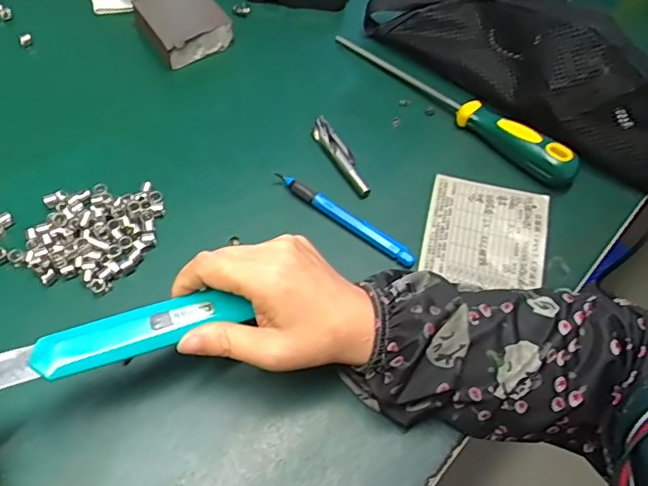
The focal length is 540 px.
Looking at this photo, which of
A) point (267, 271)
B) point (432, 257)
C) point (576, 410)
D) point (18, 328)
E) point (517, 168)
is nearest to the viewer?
point (267, 271)

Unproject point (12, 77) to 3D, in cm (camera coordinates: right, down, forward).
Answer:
(-28.8, -15.3, 47.9)

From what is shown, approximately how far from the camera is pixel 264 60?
0.521m

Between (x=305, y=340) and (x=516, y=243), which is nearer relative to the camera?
(x=305, y=340)

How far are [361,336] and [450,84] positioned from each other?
11.73 inches

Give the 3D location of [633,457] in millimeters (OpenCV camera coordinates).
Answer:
(165, 115, 300)

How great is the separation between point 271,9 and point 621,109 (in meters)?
0.343

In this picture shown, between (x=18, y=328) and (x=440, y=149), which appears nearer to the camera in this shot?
(x=18, y=328)

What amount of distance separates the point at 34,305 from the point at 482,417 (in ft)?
0.998

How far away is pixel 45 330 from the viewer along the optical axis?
355mm

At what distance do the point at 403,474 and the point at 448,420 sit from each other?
44 mm

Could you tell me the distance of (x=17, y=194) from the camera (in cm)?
41.1

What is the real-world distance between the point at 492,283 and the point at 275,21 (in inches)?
13.54

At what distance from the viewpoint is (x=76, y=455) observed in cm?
31.0

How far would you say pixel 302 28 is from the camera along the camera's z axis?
55.7cm

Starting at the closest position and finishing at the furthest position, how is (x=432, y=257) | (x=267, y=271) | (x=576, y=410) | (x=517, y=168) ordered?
(x=267, y=271) < (x=576, y=410) < (x=432, y=257) < (x=517, y=168)

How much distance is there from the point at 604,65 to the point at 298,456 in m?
0.387

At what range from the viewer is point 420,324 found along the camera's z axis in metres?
0.311

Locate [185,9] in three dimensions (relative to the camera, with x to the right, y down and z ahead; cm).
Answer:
(-13.2, -22.3, 50.6)

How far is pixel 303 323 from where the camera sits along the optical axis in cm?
29.2

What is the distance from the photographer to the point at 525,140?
1.503ft

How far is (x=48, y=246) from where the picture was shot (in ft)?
1.223

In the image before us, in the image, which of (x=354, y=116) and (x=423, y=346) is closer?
(x=423, y=346)
